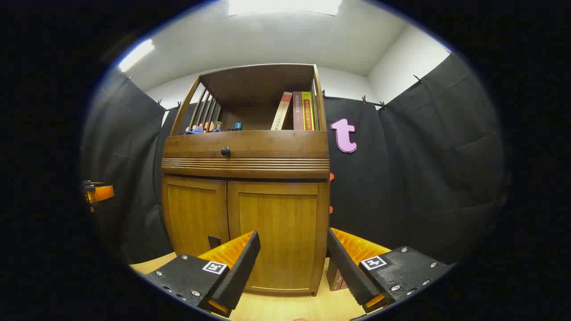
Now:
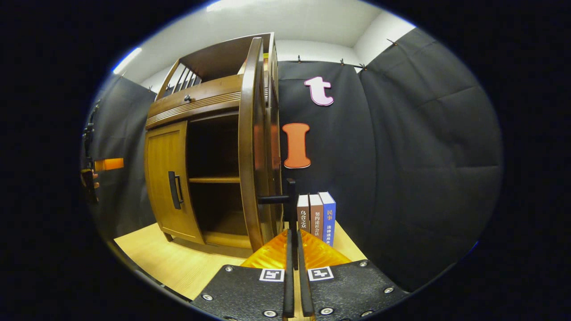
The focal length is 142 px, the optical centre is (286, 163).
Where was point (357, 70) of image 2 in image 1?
[376, 109]
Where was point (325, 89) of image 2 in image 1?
[350, 133]
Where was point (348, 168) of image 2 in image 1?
[366, 213]
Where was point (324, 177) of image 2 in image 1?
[343, 222]
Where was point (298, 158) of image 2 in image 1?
hidden
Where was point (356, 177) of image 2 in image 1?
[372, 220]
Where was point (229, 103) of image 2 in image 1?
[287, 172]
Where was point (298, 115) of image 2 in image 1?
hidden
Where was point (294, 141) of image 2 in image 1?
hidden
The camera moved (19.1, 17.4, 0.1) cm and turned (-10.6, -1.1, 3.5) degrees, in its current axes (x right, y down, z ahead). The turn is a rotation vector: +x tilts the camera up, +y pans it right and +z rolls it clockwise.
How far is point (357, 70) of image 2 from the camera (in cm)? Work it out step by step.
In image 1: (376, 109)
Lens distortion: too large to triangulate
Depth: about 94.8 cm
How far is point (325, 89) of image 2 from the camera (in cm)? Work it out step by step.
In image 1: (350, 133)
Lens distortion: too large to triangulate
Depth: about 93.9 cm
